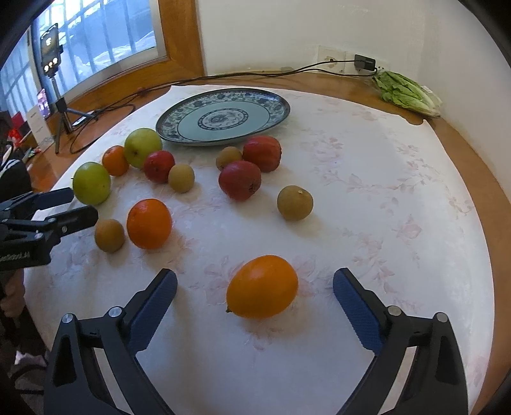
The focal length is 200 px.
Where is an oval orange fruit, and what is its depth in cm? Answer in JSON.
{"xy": [262, 290], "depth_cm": 8.8}
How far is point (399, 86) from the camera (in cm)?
31.1
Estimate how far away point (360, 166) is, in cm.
17.8
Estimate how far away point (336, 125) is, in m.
0.231
